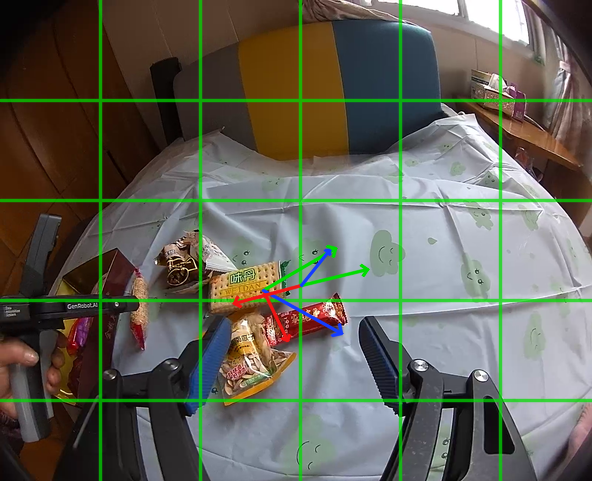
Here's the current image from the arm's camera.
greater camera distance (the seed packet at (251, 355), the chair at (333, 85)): the chair
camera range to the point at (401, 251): 0.256m
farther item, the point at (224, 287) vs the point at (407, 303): the point at (224, 287)
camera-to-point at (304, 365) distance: 0.201m
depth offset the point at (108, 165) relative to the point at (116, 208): 0.319m
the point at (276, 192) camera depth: 0.368m
